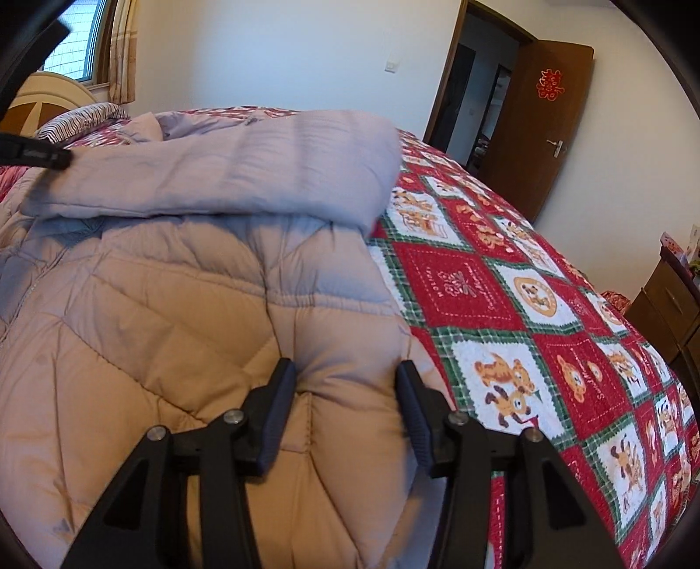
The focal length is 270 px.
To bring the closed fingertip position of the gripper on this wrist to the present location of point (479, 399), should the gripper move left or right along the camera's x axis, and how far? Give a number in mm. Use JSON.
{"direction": "right", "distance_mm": 76}

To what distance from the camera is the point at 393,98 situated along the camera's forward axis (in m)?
1.690

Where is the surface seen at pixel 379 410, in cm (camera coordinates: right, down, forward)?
(1.5, 4.3, 9.5)

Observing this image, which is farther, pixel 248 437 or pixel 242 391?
pixel 242 391

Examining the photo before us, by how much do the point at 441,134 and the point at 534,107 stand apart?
6.348 ft

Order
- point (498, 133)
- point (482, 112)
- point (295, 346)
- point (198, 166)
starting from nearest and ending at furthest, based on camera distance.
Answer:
point (295, 346)
point (198, 166)
point (498, 133)
point (482, 112)

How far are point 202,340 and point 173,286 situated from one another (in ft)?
0.110

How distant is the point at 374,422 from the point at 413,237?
19.1 cm

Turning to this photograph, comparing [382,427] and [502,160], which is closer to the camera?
[382,427]

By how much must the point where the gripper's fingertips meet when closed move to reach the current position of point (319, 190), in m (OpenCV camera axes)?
(-0.013, -0.096, 0.010)

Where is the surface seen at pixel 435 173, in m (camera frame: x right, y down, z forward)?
(0.189, -0.252, 0.473)

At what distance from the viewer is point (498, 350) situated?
0.155m

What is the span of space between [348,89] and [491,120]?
9.513ft

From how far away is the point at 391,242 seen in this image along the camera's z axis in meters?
0.227

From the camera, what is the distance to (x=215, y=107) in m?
1.522

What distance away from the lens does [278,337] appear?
115 mm

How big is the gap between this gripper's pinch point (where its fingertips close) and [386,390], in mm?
32

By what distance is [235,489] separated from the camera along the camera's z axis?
0.045m

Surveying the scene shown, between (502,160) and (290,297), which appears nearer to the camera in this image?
(290,297)

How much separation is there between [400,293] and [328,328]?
82 mm

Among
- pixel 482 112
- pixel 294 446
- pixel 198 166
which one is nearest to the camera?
pixel 294 446

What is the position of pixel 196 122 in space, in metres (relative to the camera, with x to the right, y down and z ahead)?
(-0.243, -0.295, 0.328)

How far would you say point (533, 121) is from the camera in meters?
1.437

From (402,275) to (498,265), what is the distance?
12.4cm

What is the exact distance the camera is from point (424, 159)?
1.846ft

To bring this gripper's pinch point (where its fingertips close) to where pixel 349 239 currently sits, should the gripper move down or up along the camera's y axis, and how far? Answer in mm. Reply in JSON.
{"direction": "up", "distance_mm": 68}

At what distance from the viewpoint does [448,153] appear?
11.285ft
